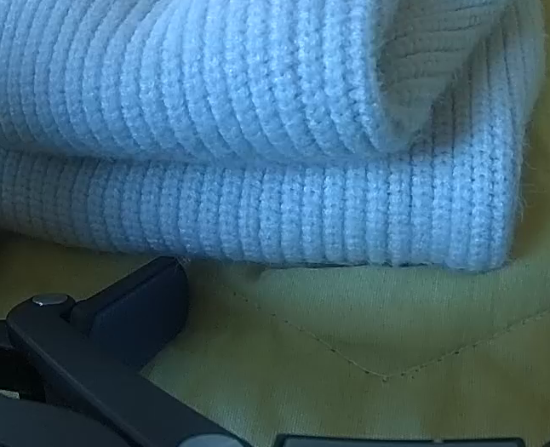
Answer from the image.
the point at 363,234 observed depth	14 cm.
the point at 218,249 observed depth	15 cm.
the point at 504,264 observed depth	15 cm.
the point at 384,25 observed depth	11 cm.
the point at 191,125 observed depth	12 cm.
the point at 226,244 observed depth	15 cm.
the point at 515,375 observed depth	13 cm.
